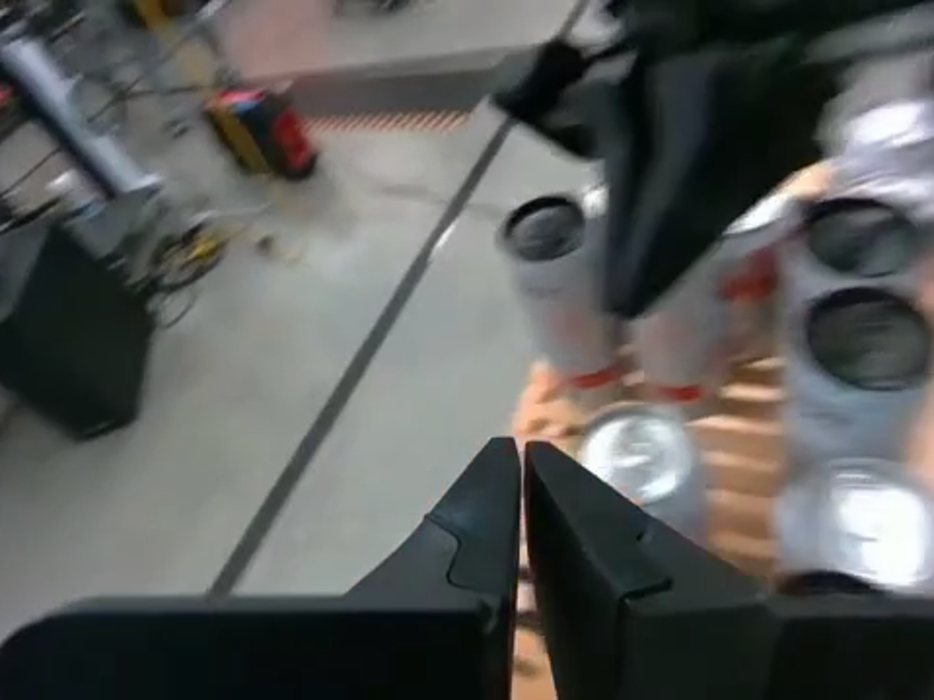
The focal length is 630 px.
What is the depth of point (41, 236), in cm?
207.9
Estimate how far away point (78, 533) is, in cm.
196.7
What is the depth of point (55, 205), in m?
3.09
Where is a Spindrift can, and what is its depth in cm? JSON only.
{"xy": [861, 343], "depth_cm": 24.9}
